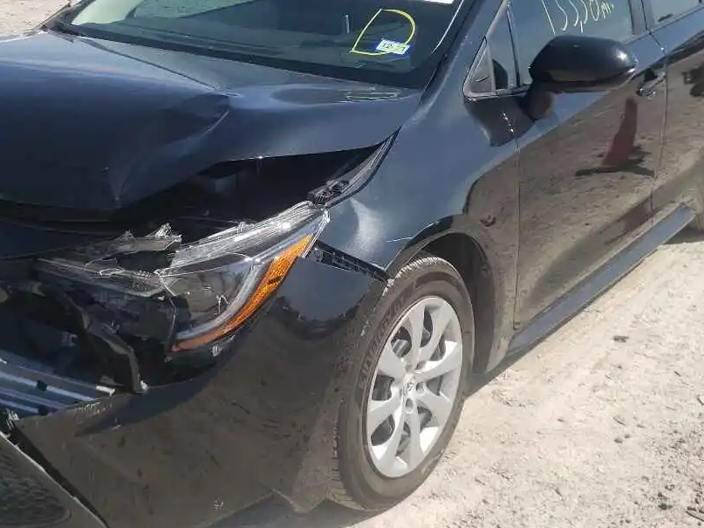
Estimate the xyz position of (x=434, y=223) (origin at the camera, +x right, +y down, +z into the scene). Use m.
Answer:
(0.23, -0.11, 3.13)

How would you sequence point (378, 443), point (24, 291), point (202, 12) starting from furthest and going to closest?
point (202, 12) → point (378, 443) → point (24, 291)

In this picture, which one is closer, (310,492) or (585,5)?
(310,492)

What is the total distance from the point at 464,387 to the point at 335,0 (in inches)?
53.6

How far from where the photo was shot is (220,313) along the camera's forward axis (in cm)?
265

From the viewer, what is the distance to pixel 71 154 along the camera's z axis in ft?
9.12

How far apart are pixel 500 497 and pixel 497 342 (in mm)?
478

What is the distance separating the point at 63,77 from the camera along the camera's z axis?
3185mm

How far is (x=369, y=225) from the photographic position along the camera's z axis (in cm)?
293

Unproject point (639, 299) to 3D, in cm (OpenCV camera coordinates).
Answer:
(125, 15, 509)

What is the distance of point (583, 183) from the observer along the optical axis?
13.1 ft

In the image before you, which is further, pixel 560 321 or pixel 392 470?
pixel 560 321

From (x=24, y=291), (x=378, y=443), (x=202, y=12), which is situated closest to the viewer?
(x=24, y=291)

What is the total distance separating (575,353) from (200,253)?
7.39ft

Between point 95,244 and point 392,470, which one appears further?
point 392,470

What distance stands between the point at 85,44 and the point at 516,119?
148cm

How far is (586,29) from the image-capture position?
4093 millimetres

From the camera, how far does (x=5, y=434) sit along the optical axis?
2.56 m

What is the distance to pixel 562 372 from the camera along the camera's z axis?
4354 millimetres

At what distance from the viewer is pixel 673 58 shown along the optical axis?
4.63 metres

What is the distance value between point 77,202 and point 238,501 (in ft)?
2.76

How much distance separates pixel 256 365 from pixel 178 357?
0.65ft

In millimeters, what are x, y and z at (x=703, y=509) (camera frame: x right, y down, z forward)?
(1043, 727, 3527)
